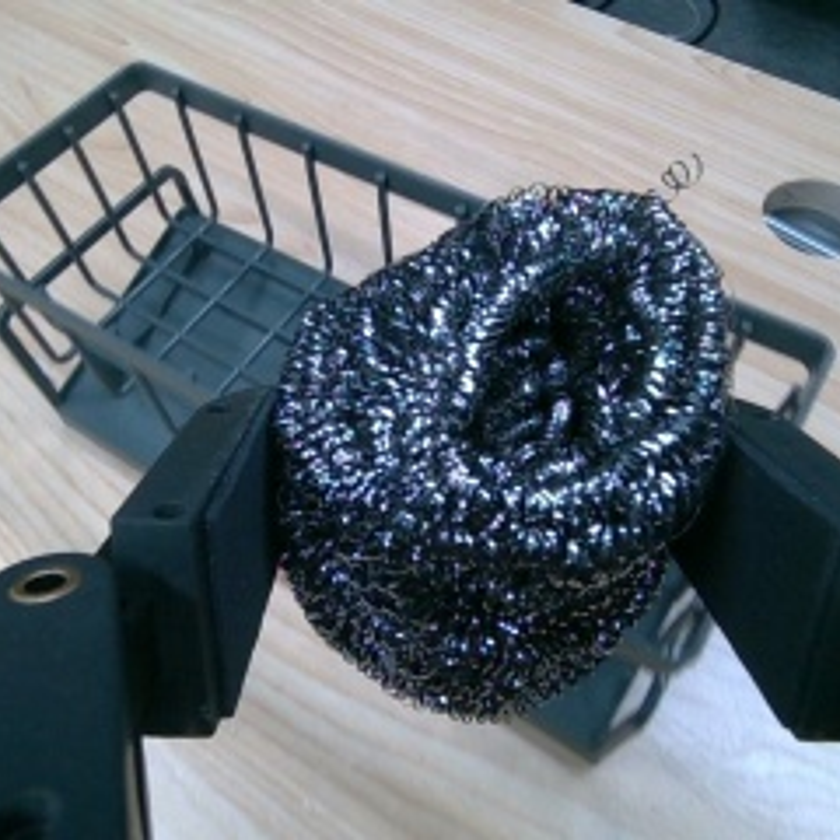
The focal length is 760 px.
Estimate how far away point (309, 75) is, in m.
0.414
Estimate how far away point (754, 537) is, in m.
0.082
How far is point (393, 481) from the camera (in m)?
0.075
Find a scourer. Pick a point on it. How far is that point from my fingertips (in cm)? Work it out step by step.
Where the fingertips would meet: at (478, 463), depth ≈ 11.2 cm
Scourer: at (505, 397), depth ≈ 7.9 cm
Forward = object depth - fingertip depth = 7.9 - 11.2 = -3.3 cm
Right of the fingertips ≈ 0.0 cm
Down from the fingertips ≈ -0.9 cm
Distance = √(forward² + right² + down²) = √((-3.3)² + 0.0² + (-0.9)²) = 3.4 cm
